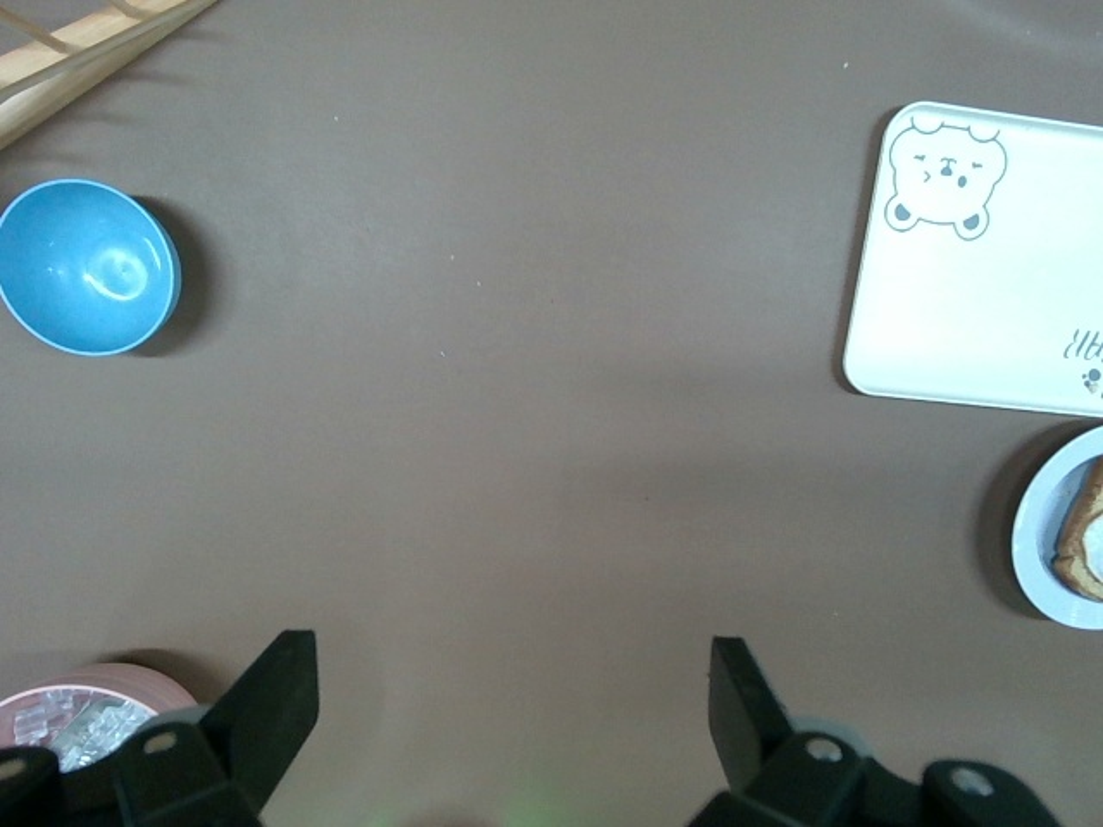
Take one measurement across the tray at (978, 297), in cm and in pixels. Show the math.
Real size ≈ 27.2 cm
Edge pixels: (971, 404), (999, 113)
Size in pixels = √((999 - 971)² + (404 - 113)²) = 292 px
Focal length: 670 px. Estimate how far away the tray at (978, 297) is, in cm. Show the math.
Depth = focal length · real size / size in pixels = 670 · 27.2 / 292 = 62.4 cm
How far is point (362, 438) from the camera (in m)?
0.613
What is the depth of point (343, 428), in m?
0.610
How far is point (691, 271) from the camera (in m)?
0.613
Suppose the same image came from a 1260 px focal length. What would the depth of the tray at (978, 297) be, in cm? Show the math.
Depth = focal length · real size / size in pixels = 1260 · 27.2 / 292 = 117.4 cm
